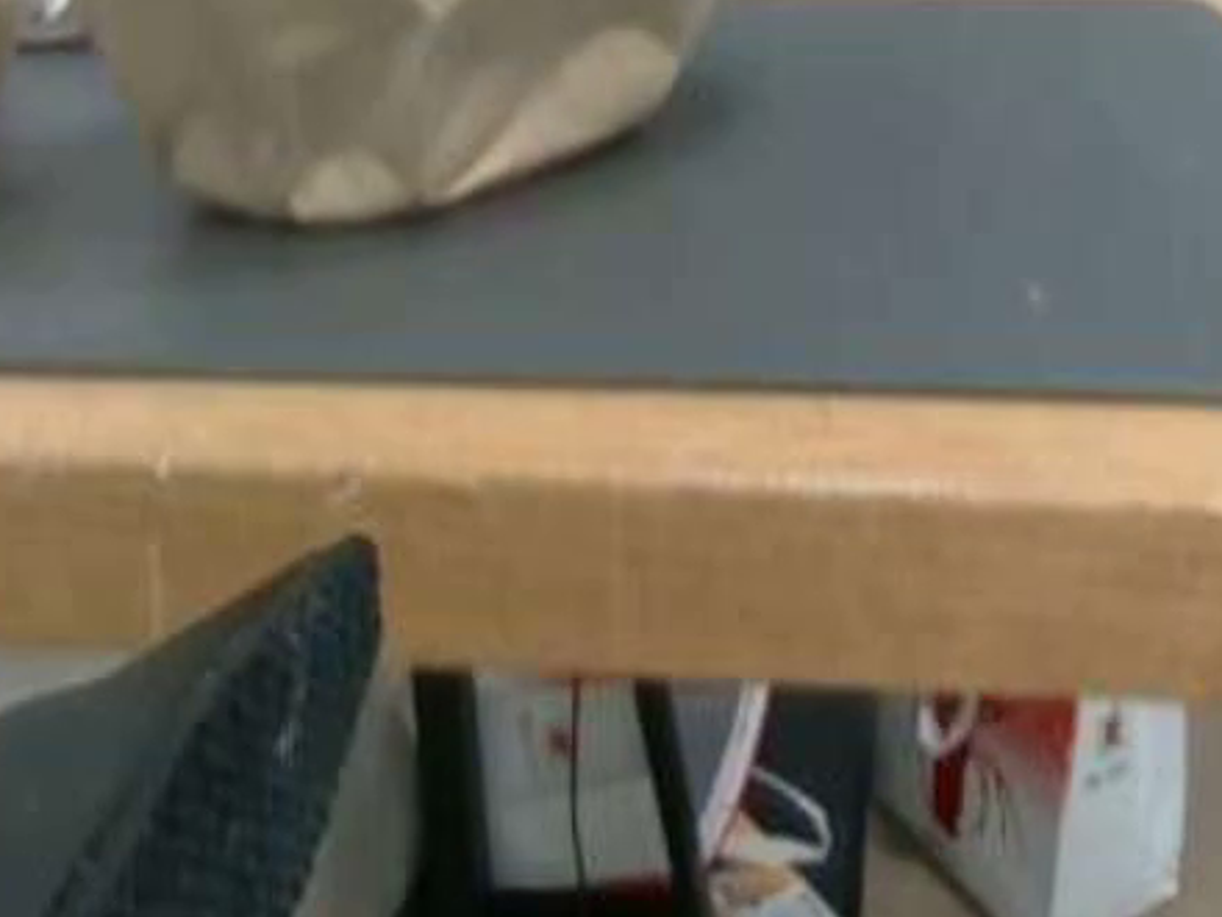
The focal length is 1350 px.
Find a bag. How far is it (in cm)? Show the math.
Pixel: (1042, 796)
Endpoints: (911, 833), (1180, 838)
Size in the image = sqrt((1180 - 911)^2 + (838 - 833)^2) = 269 px
Physical size: about 26.6 cm
Distance from the camera = focal length * physical size / size in the image = 1350 * 26.6 / 269 = 133.5 cm
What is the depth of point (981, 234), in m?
0.24
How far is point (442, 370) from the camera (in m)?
0.19
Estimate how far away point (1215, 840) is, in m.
1.42
